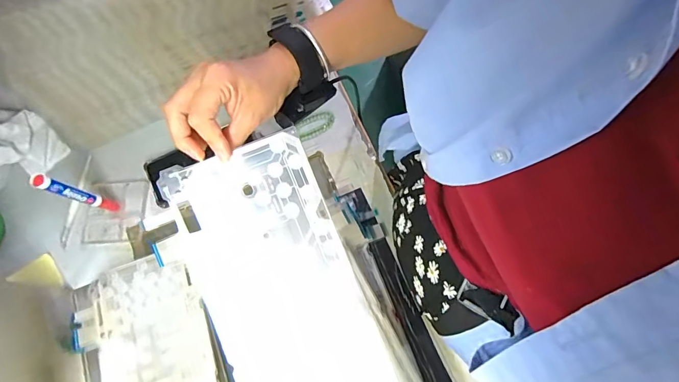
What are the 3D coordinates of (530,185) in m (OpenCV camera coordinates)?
(0.115, -0.004, 0.234)

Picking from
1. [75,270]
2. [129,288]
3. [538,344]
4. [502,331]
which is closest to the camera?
[538,344]

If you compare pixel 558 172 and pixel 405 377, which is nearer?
pixel 558 172

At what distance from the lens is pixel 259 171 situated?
33.7 centimetres

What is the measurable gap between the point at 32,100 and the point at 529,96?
23.78 inches

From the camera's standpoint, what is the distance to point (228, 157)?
330 mm

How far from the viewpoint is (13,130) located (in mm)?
573

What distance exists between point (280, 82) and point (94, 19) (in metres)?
0.318

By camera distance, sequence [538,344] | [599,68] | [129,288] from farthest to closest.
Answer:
[129,288]
[538,344]
[599,68]

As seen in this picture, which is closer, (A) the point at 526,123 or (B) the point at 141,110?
(A) the point at 526,123

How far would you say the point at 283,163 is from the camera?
339 mm

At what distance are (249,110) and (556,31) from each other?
9.20 inches

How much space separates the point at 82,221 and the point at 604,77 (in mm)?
634

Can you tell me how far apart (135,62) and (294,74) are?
0.994 feet

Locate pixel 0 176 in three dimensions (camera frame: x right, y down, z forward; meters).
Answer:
(-0.504, -0.022, 0.578)

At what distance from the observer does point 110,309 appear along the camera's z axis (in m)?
0.484

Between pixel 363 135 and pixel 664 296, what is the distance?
0.455m

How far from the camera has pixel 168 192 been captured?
330 millimetres

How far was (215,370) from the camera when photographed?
451 millimetres

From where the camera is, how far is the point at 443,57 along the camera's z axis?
0.238m

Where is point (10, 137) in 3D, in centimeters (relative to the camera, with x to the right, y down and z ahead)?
(-48.3, -7.9, 57.2)

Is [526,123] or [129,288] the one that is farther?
[129,288]

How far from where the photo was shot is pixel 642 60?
0.159m
